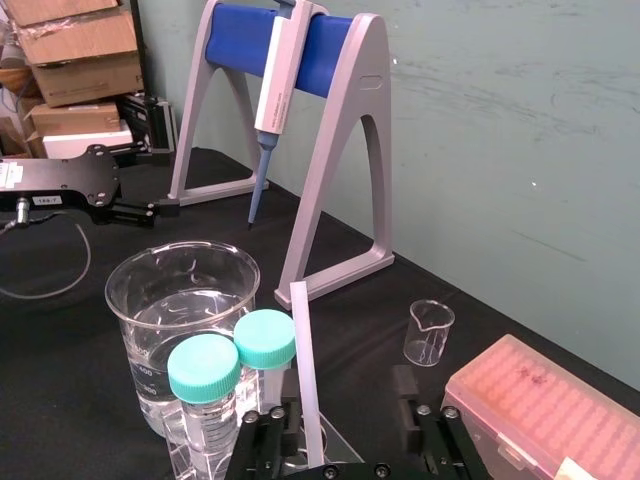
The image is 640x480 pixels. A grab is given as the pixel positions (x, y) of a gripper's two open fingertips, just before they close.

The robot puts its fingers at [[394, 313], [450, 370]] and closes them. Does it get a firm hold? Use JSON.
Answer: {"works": true}

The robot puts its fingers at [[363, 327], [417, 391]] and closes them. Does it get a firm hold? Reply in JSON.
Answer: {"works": false, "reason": "misses"}

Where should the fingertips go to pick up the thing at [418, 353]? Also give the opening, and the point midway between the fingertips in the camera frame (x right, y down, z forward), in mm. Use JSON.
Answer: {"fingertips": [[393, 327], [457, 349]], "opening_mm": 60, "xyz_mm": [93, 85, 364]}

